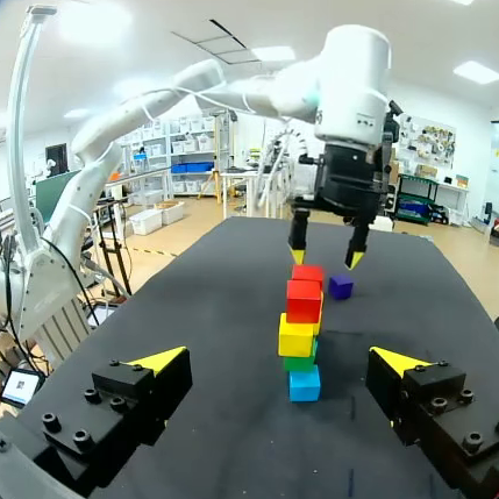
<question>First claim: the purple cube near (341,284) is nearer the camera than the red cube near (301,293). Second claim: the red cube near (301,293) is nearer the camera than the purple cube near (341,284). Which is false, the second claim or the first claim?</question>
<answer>the first claim</answer>
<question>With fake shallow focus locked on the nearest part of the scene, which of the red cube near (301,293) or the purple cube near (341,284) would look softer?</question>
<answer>the purple cube</answer>
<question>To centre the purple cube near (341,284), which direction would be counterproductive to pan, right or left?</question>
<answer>left</answer>
